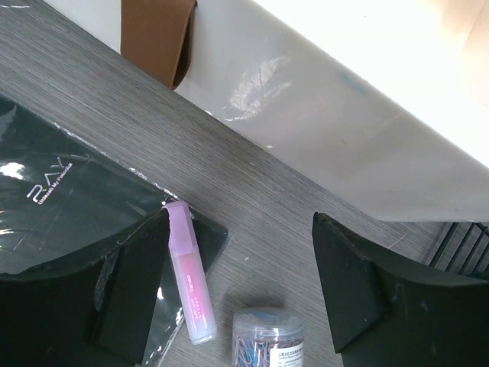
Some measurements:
Operator: What gripper opening do I need for the pink highlighter, in centimetres? Return JSON.
Robot: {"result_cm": 2.3}
Operator: Let me know the length of the pink highlighter. (Unit: centimetres) Return JSON.
Robot: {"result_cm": 11.6}
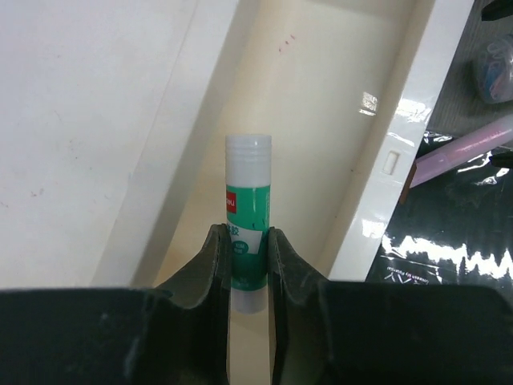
Operator: What gripper opening do I need for the green-and-white glue stick, in centimetres? Return JSON.
Robot: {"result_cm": 1.7}
Operator: Let me know the length of the green-and-white glue stick. (Unit: centimetres) Return JSON.
Robot: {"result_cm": 7.5}
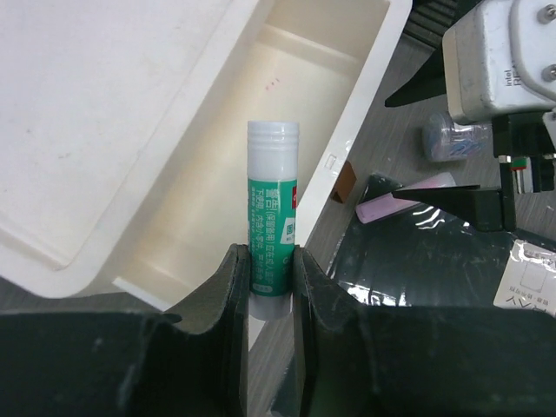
Operator: What gripper opening do I need for the glue stick at [273, 141], in centimetres? Return JSON.
Robot: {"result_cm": 1.8}
Operator: Let me know the length of the glue stick at [273, 141]. (Unit: centimetres) Return JSON.
Robot: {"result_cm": 7.8}
